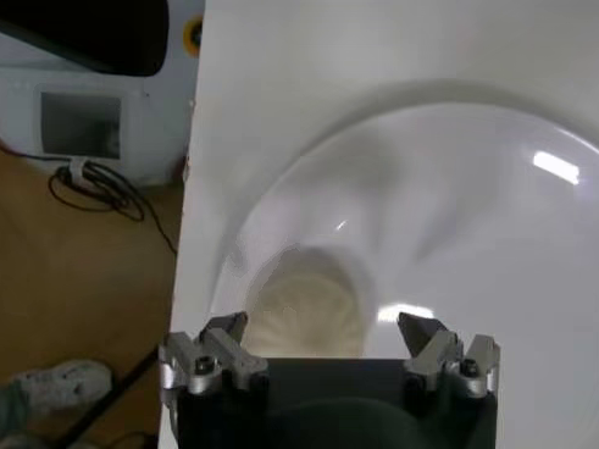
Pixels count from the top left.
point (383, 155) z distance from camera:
26.4 centimeters.
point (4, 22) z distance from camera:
59.1 centimeters.
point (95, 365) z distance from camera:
104.6 centimeters.
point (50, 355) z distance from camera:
107.2 centimeters.
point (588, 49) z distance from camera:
27.0 centimeters.
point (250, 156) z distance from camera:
28.6 centimeters.
